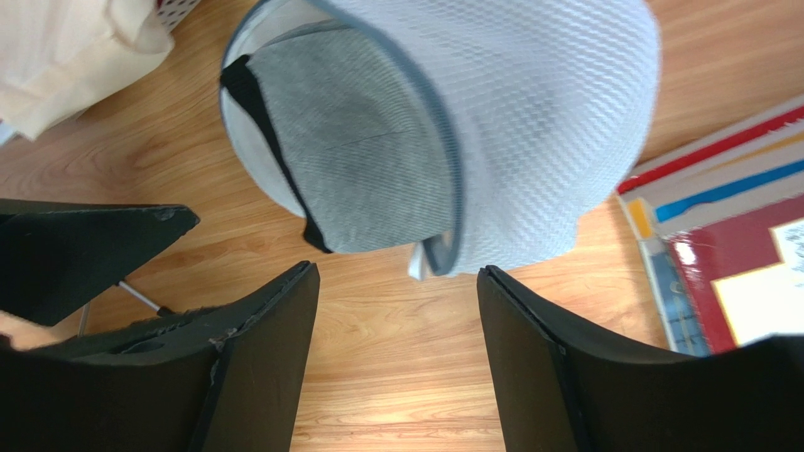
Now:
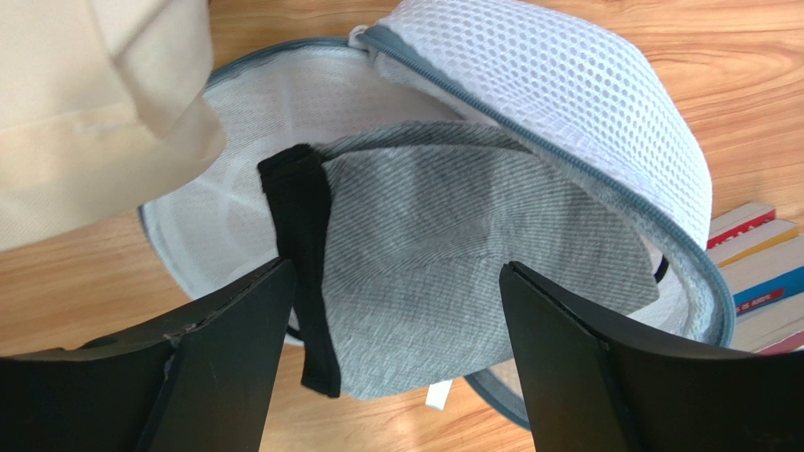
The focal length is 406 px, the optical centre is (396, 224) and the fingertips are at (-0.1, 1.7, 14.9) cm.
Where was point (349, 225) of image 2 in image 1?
[277, 105]
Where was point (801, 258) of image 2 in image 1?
out of view
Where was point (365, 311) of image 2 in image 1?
[316, 175]
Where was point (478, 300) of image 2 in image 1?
[407, 170]
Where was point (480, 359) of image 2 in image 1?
[423, 226]
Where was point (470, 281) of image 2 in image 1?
[397, 154]
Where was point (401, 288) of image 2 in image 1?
[342, 159]
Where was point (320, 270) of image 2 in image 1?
[276, 143]
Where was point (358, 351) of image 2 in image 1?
[324, 210]
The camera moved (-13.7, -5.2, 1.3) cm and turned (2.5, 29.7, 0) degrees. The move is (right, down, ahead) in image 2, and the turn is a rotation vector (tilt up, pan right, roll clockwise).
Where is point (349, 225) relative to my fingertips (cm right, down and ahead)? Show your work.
Match in image 1: (277, 105)
Lens distortion: small
With the camera's turn undone = (277, 105) rotated by (-2.5, -29.7, 0) degrees = (-20, 83)
Disparity in x = -20 - 349 = -369 px
Pixels from centre = -20 - 396 = -416 px
Depth = (focal length * move right - pixels from centre * move ahead) / disparity = (406 * (-13.7) - (-416) * 1.3) / (-369) = (-5562.2 - (-540.8)) / (-369) = -5021.4 / (-369) = 13.6 cm
Right of the camera = (x - centre x) * depth / focal length = (349 - 396) * 13.6 / 406 = -1.6 cm
Down from the camera = (y - centre y) * depth / focal length = (225 - 224) * 13.6 / 406 = 0.0 cm
Offset = (right, down, depth) - fingertips = (-1.6, 0.0, 13.6) - (-0.1, 1.7, 14.9) = (-1.5, -1.7, -1.3) cm
Is that point where the fingertips would close? no
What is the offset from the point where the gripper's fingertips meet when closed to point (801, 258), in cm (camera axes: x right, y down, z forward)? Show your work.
Match in image 1: out of view, so can't triangulate
Estimated depth ~ 23.5 cm
Right of the camera ~ 23.7 cm
Down from the camera ~ 2.0 cm
Offset = (right, down, depth) - fingertips = (23.7, 2.0, 23.5) - (-0.1, 1.7, 14.9) = (23.8, 0.3, 8.6) cm
Is that point where the fingertips would close? no
